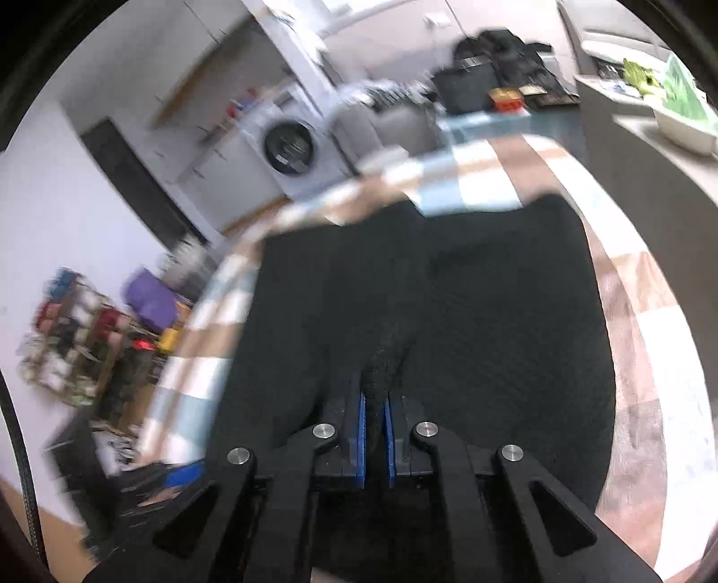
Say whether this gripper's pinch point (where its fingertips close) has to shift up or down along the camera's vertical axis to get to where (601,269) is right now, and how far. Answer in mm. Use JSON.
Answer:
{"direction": "up", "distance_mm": 74}

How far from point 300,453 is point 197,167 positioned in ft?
11.411

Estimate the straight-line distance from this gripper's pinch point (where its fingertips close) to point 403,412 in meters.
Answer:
0.043

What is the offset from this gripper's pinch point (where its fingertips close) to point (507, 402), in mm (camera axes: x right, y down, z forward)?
(76, 15, 7)

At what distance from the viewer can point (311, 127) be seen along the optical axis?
1787 mm

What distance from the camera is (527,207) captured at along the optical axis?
0.226m

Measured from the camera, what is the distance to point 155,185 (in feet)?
7.469

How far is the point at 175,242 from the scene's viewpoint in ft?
8.697

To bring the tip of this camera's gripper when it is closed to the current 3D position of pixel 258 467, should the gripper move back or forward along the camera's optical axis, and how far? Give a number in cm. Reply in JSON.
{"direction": "back", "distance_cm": 6.8}

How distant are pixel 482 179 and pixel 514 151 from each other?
0.352 feet

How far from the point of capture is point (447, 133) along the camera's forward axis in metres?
0.852

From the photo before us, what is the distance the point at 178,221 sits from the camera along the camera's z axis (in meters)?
2.637

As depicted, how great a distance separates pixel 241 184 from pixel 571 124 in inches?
115.88

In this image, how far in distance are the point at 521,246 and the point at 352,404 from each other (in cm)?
18.7

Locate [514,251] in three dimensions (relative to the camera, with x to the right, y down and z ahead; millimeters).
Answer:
(116, -48, 196)

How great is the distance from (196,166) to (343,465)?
3497mm

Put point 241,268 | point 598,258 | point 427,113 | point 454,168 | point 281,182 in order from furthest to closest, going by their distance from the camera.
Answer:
point 281,182, point 427,113, point 241,268, point 454,168, point 598,258

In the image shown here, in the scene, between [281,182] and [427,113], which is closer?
[427,113]

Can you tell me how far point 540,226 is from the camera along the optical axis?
0.205 metres

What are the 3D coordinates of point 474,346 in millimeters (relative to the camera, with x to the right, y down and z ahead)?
(67, 22, 167)

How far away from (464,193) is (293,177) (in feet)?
7.537

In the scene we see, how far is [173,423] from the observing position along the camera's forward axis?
0.332 meters

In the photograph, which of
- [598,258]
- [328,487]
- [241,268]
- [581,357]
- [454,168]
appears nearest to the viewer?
[328,487]

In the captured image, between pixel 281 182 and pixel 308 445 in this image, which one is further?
pixel 281 182

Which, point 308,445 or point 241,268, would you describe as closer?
point 308,445

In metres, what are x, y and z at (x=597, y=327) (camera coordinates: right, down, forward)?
(0.148, 0.010, 0.134)

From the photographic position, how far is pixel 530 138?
0.356m
